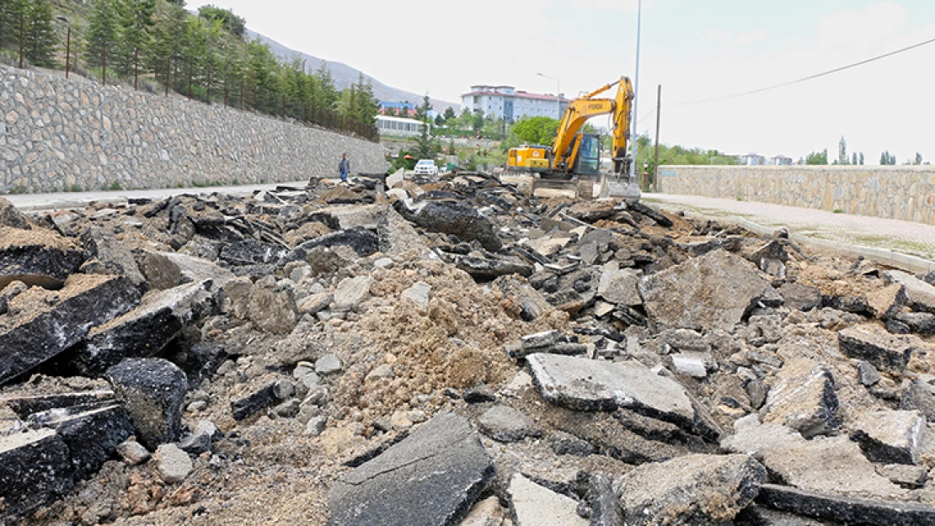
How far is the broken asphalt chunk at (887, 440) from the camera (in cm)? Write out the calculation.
Edges: (849, 433), (924, 433)
Physical span ≈ 38.2 cm
Span in pixels = 924 - 849 = 75 px
Focal length ≈ 620 px
Distance = focal length × physical span / span in pixels = 620 × 38.2 / 75 = 315.8 cm
